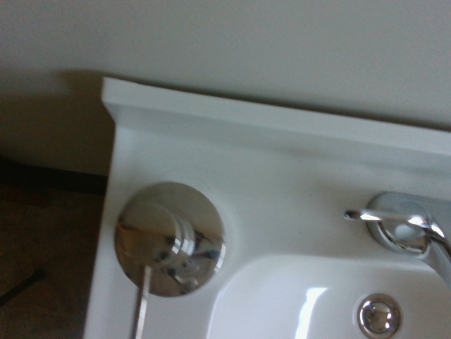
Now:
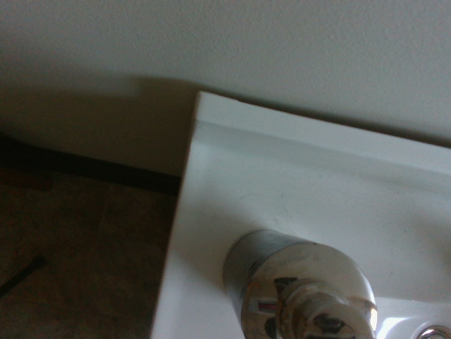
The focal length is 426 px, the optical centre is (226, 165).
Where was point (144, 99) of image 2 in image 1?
[81, 96]
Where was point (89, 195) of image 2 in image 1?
[85, 208]
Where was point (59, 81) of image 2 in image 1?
[9, 86]
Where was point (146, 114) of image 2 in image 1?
[92, 112]
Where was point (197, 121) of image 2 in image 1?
[105, 103]
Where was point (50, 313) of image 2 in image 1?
[52, 323]
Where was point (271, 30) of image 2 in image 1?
[130, 17]
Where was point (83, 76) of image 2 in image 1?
[23, 78]
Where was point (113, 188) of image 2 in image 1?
hidden
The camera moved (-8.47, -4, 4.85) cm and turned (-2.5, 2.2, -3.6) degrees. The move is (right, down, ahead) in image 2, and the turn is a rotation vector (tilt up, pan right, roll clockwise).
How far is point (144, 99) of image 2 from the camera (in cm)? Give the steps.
In image 1: (81, 96)
Lens distortion: small
Without the rotation = (81, 96) rotated by (2.5, -2.2, 3.6) degrees = (67, 66)
Parallax in x = 67 - 144 = -77 px
Pixels from centre = 67 - 226 = -159 px
Depth = (focal length × move right - pixels from centre × move ahead) / parallax = (426 × (-8.47) - (-159) × 4.85) / (-77) = (-3608.22 - (-771.15)) / (-77) = -2837.07 / (-77) = 36.8 cm
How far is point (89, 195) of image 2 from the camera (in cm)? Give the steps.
In image 1: (85, 208)
Lens distortion: small
Without the rotation = (85, 208) rotated by (2.5, -2.2, 3.6) degrees = (65, 180)
Parallax in x = 65 - 89 = -24 px
Pixels from centre = 65 - 226 = -161 px
Depth = (focal length × move right - pixels from centre × move ahead) / parallax = (426 × (-8.47) - (-161) × 4.85) / (-24) = (-3608.22 - (-780.85)) / (-24) = -2827.37 / (-24) = 117.8 cm
